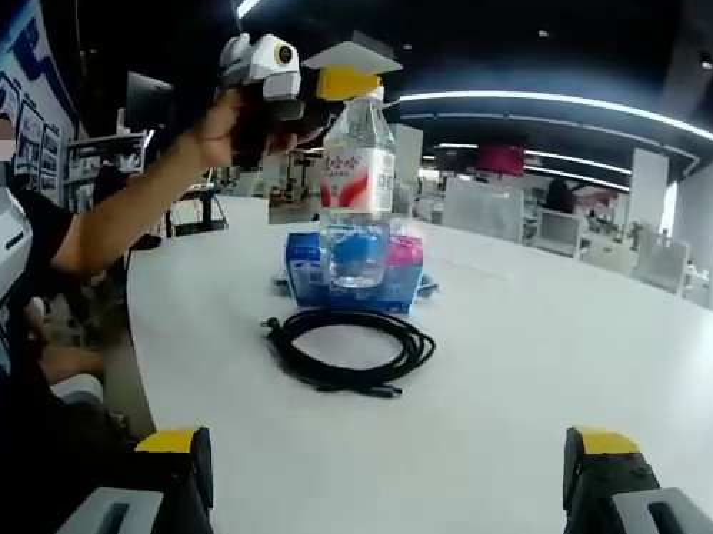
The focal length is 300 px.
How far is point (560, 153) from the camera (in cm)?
385.6
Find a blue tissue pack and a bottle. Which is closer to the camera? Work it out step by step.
Blue tissue pack: pixel (393, 296), depth: about 32.1 cm
Bottle: pixel (359, 143), depth: about 21.3 cm
Compare the depths: 21.3 < 32.1
Closer to the camera: bottle
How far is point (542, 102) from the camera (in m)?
2.882
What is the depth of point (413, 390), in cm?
22.5
